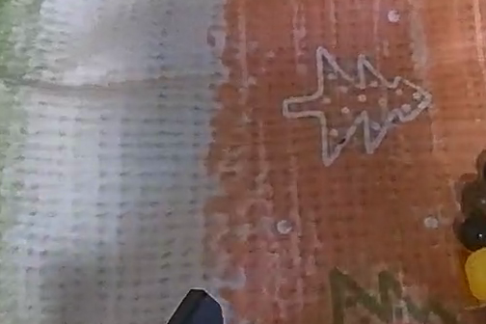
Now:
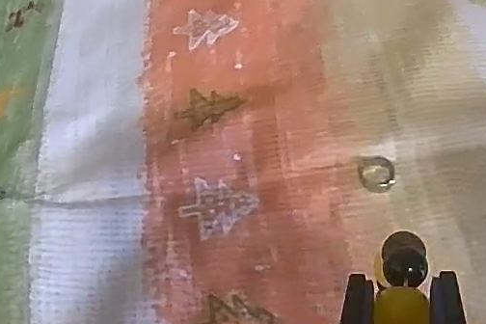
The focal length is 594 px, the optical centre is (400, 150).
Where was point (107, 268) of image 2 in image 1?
[139, 210]
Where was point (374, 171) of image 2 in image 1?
out of view
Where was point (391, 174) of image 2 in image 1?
out of view
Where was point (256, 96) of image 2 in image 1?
out of view
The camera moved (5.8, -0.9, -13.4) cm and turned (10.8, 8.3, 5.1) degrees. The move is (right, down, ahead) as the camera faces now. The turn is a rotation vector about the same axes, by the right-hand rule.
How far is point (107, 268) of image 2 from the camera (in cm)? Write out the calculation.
Match in image 1: (139, 210)
Lens distortion: too large to triangulate
Depth by eye: about 26.1 cm
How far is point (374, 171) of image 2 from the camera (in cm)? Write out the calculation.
Match in image 1: out of view, so can't triangulate
Depth by eye: about 31.5 cm
